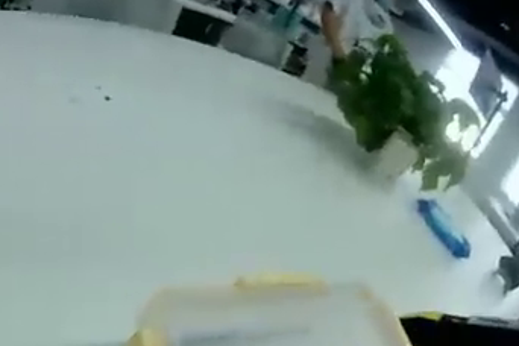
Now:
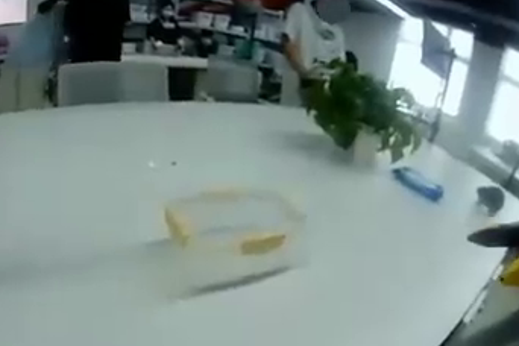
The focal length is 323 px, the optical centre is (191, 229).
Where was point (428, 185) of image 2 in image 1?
[454, 235]
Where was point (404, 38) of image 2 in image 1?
[449, 66]
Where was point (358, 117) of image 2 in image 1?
[400, 115]
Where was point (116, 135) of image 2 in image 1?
[64, 50]
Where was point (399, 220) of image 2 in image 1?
[416, 280]
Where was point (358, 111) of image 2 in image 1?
[403, 106]
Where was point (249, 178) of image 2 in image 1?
[214, 148]
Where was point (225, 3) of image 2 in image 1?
out of view
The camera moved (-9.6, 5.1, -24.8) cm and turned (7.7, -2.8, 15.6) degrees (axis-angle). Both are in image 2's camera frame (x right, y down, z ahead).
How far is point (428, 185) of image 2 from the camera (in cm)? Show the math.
Match in image 1: (454, 235)
Lens distortion: too large to triangulate
Depth by eye ≈ 76.5 cm
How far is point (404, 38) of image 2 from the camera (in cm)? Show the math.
Match in image 1: (449, 66)
Lens distortion: too large to triangulate
Depth by eye ≈ 395.9 cm
